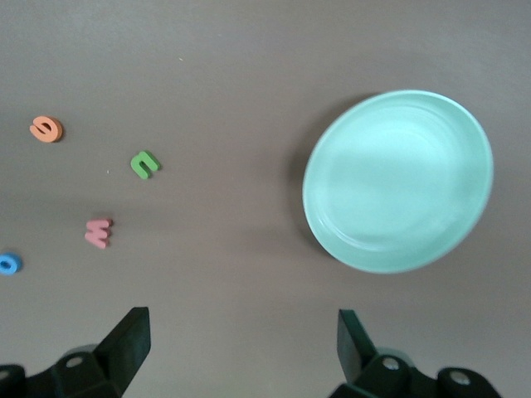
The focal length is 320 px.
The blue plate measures 7.8 in across.
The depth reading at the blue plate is 13.9 in.
